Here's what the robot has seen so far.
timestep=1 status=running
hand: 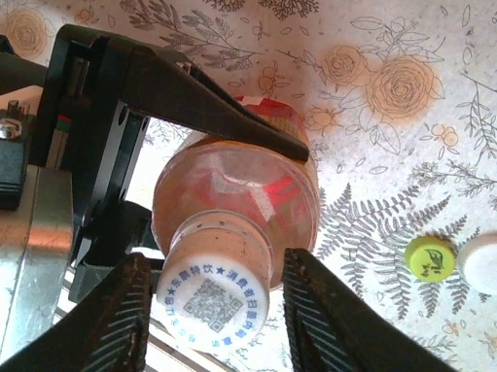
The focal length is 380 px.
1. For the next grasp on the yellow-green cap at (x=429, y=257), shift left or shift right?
right
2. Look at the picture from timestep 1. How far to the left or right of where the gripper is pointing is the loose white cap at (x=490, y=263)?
right: 18.7 centimeters
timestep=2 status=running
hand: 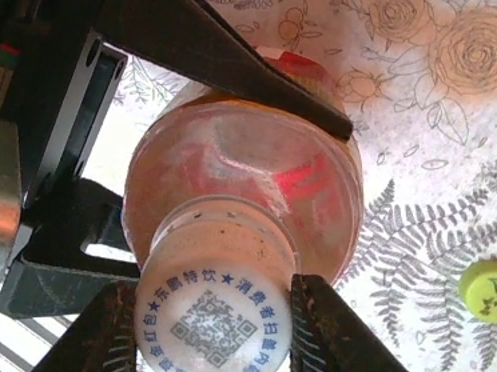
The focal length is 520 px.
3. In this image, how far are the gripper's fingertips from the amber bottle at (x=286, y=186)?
approximately 4.3 centimeters
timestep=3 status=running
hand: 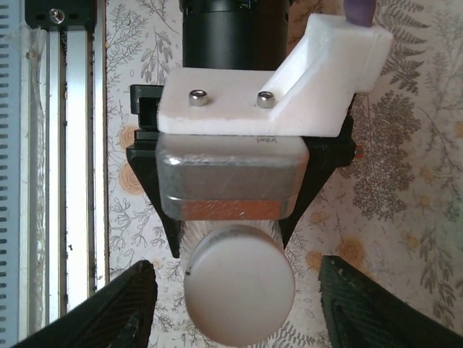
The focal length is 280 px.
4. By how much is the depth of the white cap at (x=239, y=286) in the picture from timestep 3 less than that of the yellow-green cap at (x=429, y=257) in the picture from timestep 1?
16.5 centimeters
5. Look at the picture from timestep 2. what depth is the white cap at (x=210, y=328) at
approximately 9.0 centimeters
